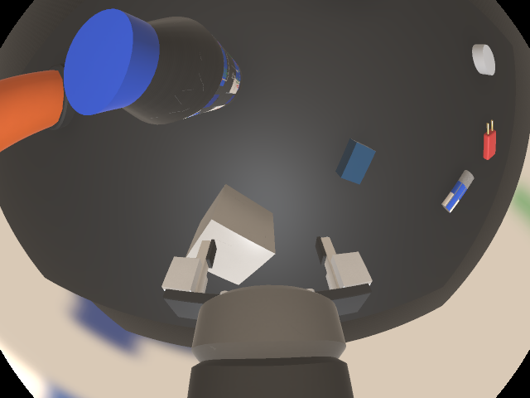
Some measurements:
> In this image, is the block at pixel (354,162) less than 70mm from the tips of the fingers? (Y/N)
N
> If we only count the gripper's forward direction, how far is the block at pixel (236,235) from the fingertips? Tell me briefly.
Roughly 20mm ahead of the tips.
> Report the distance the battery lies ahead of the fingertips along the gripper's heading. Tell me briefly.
Roughly 61mm ahead of the tips.
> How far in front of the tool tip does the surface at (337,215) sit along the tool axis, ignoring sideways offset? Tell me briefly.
Looks like 79mm.
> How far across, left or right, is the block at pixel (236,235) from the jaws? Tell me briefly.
Roughly 23mm left.
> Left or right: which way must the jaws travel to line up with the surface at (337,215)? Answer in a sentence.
It's right for the surface at (337,215).
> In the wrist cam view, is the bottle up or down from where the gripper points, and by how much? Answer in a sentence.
Shift 100mm up to line up.
